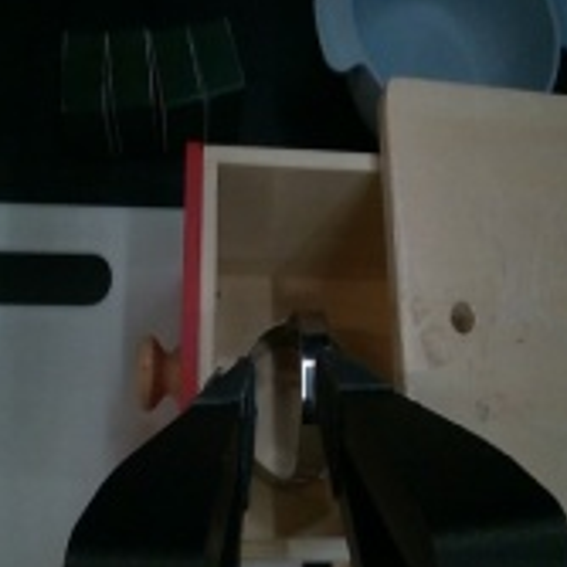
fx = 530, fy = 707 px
1. Please give distance of the surface at (89, 178) from the surface at (168, 473). Give it in cm. Round it.
around 25 cm
2. closer to camera: the surface at (106, 415) or the surface at (432, 1)?
the surface at (106, 415)
3. Say the depth of the surface at (168, 473). Give it in cm. Round it.
around 9 cm
4. Compute the depth of the surface at (212, 402) in camera coordinates. Give it in cm. Round it.
around 11 cm
5. What's the depth to the surface at (32, 269) (cm)? Round it.
around 28 cm
6. From the camera, how far is the surface at (544, 544) (cm)? Round it.
around 7 cm
7. Measure how far the surface at (544, 544) and the surface at (32, 269) are from each other. Give it in cm. Round it.
around 28 cm
8. Distance between the surface at (212, 402) and the surface at (106, 415) please
Give it in cm. Round it.
around 18 cm
